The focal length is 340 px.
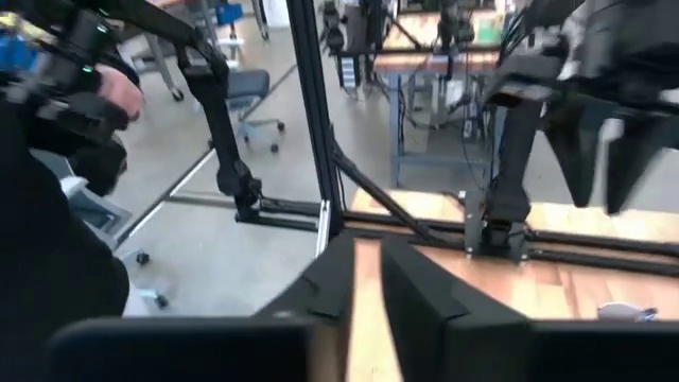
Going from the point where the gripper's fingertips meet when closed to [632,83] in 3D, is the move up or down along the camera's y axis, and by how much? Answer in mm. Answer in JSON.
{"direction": "up", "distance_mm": 94}

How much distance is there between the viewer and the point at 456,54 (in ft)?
5.722

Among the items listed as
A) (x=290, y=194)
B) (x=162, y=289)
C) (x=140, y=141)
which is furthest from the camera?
(x=140, y=141)

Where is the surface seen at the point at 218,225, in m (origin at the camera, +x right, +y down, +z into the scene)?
(-0.769, 0.236, 2.208)

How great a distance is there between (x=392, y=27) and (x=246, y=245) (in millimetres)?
1631

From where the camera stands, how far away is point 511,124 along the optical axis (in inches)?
22.43

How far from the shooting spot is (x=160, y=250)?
207.5 centimetres

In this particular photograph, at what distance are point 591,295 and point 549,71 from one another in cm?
58.2

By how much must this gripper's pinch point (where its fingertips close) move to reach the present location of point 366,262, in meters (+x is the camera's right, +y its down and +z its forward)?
(0.053, 0.147, 0.661)

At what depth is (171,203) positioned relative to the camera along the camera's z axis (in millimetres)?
2466

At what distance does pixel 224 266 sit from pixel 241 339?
204.1 cm

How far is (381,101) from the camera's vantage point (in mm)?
3334

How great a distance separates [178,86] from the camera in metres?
4.066

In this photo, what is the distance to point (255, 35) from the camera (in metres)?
5.451

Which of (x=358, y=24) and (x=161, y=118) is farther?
(x=161, y=118)

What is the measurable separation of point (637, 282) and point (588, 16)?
24.22 inches

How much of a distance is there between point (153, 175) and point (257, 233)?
1.265 meters

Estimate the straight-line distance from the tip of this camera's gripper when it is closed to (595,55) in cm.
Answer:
26.1

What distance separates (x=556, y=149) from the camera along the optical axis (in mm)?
279

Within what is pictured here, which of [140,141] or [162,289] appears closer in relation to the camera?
[162,289]

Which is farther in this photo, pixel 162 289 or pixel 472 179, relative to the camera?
pixel 472 179

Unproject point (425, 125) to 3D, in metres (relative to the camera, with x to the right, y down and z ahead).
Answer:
(0.602, -0.430, 2.355)

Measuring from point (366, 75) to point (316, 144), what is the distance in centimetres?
146.4

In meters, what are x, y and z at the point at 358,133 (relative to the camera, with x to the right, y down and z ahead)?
(0.171, -0.469, 2.919)

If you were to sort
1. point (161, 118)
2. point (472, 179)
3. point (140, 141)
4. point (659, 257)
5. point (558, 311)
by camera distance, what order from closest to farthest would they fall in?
1. point (558, 311)
2. point (659, 257)
3. point (472, 179)
4. point (140, 141)
5. point (161, 118)

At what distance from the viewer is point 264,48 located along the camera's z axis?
5101 millimetres

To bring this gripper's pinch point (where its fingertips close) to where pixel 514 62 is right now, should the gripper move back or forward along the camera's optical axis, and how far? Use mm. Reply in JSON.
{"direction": "forward", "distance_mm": 149}
